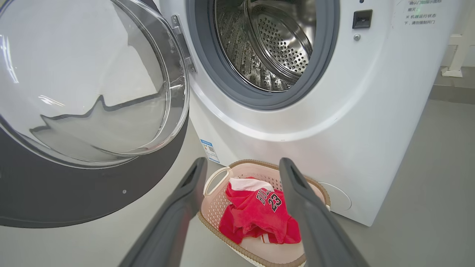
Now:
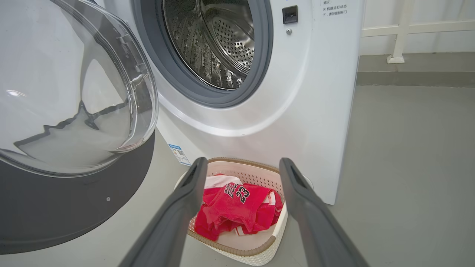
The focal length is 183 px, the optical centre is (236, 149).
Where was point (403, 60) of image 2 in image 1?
[461, 74]
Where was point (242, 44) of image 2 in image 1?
[286, 44]
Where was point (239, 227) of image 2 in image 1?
[265, 235]
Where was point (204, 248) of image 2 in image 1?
[227, 249]
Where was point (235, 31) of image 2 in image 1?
[280, 30]
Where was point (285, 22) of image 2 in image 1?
[354, 27]
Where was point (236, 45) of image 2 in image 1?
[280, 44]
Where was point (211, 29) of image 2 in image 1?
[255, 26]
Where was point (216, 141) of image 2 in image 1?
[251, 143]
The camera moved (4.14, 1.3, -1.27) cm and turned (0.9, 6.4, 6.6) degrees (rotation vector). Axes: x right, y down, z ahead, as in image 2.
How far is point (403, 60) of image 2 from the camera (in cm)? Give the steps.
Same point in image 1: (461, 74)
Lens distortion: too large to triangulate
Depth ≈ 92.0 cm
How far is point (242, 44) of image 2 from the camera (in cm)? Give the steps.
Same point in image 1: (286, 44)
Lens distortion: small
Without the rotation = (286, 44) rotated by (-0.9, -6.4, -6.6) degrees = (253, 46)
Parallax in x = 253 - 242 = 11 px
Pixels from centre = 253 - 236 = 17 px
Depth = (focal length * move right - pixels from centre * move ahead) / parallax = (183 * 4.14 - 17 * (-1.27)) / 11 = (757.62 - (-21.59)) / 11 = 779.21 / 11 = 70.8 cm
